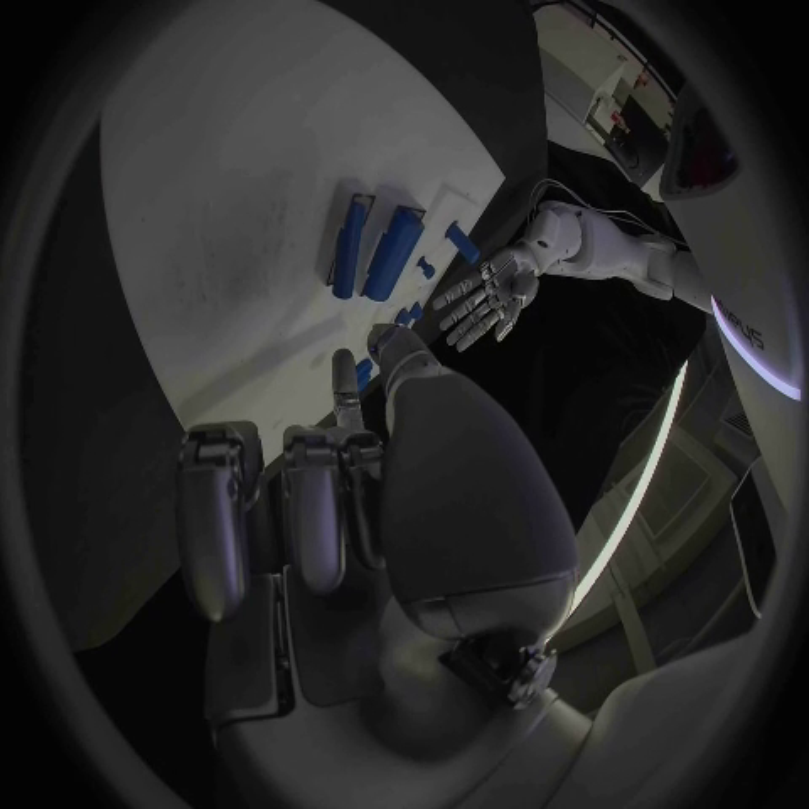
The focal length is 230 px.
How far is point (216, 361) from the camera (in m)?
0.12
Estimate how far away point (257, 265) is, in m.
0.10
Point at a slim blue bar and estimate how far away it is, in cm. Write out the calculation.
Position in the image: (395, 248)
Opposite edges: (371, 296), (413, 212)
Size in the image = sqrt((413 - 371)**2 + (296 - 212)**2) = 94 px
Physical size ~ 6.4 cm
Depth = focal length * physical size / size in the image = 230 * 6.4 / 94 = 15.7 cm
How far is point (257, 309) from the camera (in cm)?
12.5
